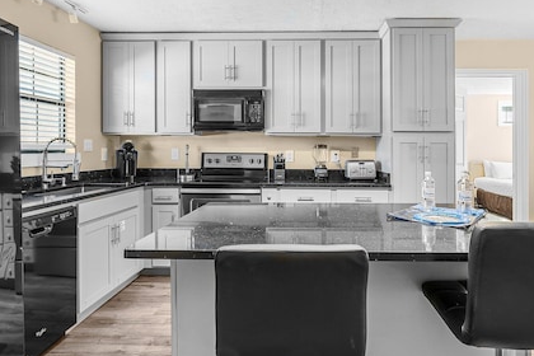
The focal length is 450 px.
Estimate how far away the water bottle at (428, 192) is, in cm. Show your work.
Opposite edges: (428, 170), (428, 209)
Real span ≈ 18.7 cm
Apparent span = 209 − 170 = 39 px
Depth = focal length × real span ÷ apparent span = 450 × 18.7 ÷ 39 = 215.8 cm
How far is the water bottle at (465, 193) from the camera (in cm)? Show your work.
Opposite edges: (465, 170), (464, 210)
Real span ≈ 18.6 cm
Apparent span = √((465 − 464)² + (210 − 170)²) = 40 px
Depth = focal length × real span ÷ apparent span = 450 × 18.6 ÷ 40 = 209.2 cm
